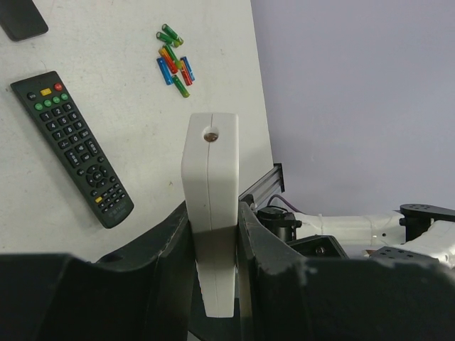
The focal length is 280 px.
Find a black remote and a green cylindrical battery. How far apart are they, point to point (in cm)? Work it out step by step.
Black remote: pixel (43, 94), depth ≈ 28.1 cm
Green cylindrical battery: pixel (179, 84), depth ≈ 46.8 cm
Difference across the image ≈ 12.7 cm
Depth difference = 46.8 - 28.1 = 18.7 cm
Distance = sqrt(difference across the image^2 + depth difference^2) = sqrt(12.7^2 + 18.7^2) = 22.6 cm
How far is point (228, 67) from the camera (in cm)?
61.1
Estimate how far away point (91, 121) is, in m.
0.34
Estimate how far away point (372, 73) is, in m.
0.65
